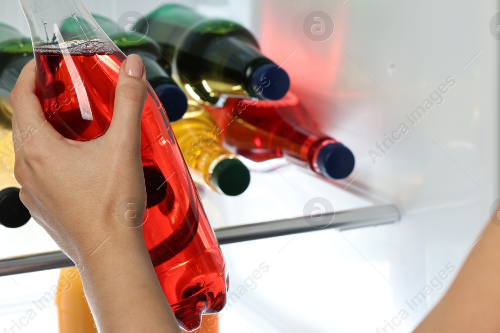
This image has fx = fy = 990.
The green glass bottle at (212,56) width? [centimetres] 7.5 centimetres
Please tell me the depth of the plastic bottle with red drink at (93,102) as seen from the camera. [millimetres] 658 millimetres
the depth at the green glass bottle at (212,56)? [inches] 35.2 inches
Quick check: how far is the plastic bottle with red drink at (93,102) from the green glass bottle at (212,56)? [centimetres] 25.1 centimetres
